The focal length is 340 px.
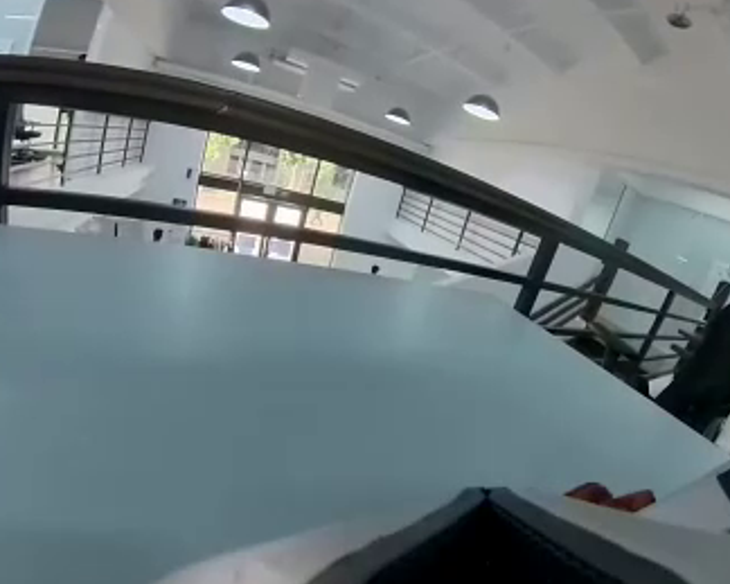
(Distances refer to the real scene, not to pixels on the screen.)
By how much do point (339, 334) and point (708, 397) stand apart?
1093mm

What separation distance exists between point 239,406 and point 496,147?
6340 millimetres

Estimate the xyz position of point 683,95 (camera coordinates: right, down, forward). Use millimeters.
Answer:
(3570, -2557, 2633)

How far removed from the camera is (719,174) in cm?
230.8

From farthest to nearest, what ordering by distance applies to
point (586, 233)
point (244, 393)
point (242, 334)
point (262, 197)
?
1. point (262, 197)
2. point (586, 233)
3. point (242, 334)
4. point (244, 393)

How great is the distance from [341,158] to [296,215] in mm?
6681

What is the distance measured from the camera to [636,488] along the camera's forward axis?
0.22 metres

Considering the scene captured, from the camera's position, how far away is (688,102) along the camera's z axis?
8.509ft

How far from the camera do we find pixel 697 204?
350.0 cm

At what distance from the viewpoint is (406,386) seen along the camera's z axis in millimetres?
338

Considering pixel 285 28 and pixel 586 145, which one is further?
pixel 285 28

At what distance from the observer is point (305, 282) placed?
570 mm

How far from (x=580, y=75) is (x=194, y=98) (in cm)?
553.0

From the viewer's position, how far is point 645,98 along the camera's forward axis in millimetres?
3086

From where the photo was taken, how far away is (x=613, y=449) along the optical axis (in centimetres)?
27.6

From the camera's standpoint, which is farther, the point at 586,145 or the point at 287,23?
the point at 287,23

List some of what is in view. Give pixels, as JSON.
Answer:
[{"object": "cloth", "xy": [609, 494]}]

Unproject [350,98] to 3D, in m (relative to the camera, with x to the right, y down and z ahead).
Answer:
(-0.448, -3.789, 6.493)
